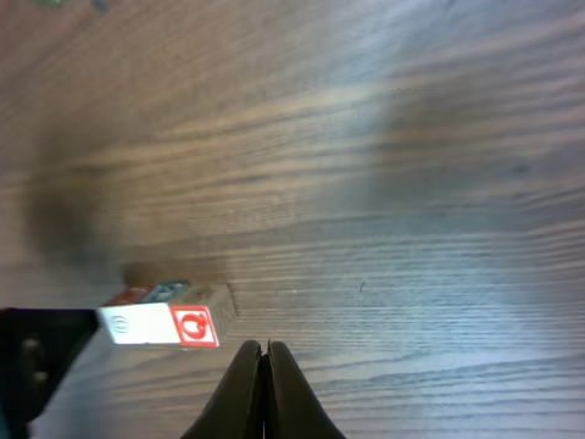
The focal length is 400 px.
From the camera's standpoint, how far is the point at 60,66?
247 millimetres

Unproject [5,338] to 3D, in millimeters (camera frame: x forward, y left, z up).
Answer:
(202, 156, -65)

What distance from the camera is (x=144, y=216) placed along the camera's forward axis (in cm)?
26.9

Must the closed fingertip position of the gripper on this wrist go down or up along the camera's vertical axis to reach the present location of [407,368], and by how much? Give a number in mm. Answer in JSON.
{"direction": "down", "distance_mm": 57}

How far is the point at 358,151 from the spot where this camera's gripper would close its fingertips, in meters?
0.14

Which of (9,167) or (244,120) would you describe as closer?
(244,120)

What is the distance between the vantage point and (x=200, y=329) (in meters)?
0.25

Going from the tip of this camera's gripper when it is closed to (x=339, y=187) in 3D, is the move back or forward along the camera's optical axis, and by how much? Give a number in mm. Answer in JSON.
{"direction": "forward", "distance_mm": 127}

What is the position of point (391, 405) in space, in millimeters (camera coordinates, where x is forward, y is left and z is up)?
(261, -64, -121)

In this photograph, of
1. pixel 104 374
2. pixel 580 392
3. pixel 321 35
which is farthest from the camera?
pixel 104 374

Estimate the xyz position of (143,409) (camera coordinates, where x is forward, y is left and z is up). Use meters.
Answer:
(0.346, 0.135, -0.171)

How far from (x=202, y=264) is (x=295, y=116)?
0.391 ft

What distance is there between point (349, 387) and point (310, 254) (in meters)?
0.10

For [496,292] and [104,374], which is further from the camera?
[104,374]

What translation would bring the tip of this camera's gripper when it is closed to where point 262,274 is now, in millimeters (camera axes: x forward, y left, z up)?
(162, 12, -2)

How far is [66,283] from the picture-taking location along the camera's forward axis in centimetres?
31.9

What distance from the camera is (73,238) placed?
297mm

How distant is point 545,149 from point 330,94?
0.10 meters

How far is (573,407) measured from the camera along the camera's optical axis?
8.87 inches

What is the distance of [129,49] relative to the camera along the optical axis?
0.23m

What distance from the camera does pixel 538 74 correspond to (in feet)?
0.58

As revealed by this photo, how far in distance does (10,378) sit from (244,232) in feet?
0.50

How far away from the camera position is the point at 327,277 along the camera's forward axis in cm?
24.3

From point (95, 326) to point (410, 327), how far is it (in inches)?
8.54

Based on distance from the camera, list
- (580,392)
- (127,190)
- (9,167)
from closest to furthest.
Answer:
(580,392), (127,190), (9,167)

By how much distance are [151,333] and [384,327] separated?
0.15 metres

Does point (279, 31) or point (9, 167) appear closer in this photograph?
point (279, 31)
